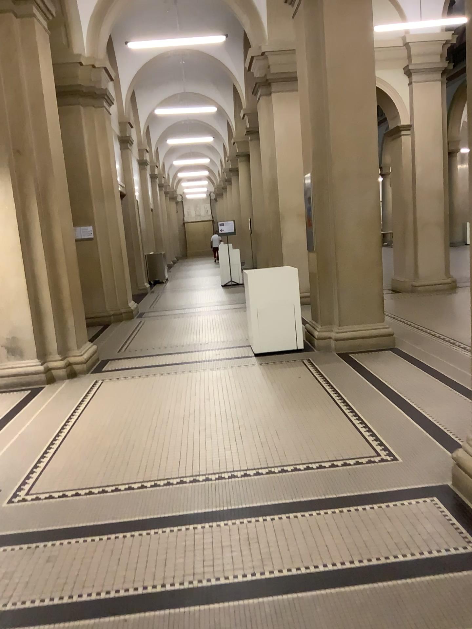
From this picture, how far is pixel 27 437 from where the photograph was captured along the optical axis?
413cm

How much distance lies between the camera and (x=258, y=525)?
2648 millimetres

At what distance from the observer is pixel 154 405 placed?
466 cm

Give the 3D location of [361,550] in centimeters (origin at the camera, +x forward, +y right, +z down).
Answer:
(238, 56, 108)

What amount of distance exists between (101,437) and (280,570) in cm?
212

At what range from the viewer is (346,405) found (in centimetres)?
425

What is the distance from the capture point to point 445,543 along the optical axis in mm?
2373

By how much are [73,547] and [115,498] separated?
473 mm

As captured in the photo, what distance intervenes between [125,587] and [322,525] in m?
0.97

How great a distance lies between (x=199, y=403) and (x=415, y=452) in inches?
77.7

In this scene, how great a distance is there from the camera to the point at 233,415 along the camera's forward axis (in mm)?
4258

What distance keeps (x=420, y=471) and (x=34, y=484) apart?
7.83 ft

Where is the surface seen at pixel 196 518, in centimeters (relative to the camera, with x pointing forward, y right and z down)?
(277, -21, 109)

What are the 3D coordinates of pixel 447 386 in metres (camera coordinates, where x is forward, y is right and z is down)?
(4.43, 1.78, 0.62)

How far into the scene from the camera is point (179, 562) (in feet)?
7.89

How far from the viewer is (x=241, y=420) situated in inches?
163

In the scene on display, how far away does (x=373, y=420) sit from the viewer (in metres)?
3.89
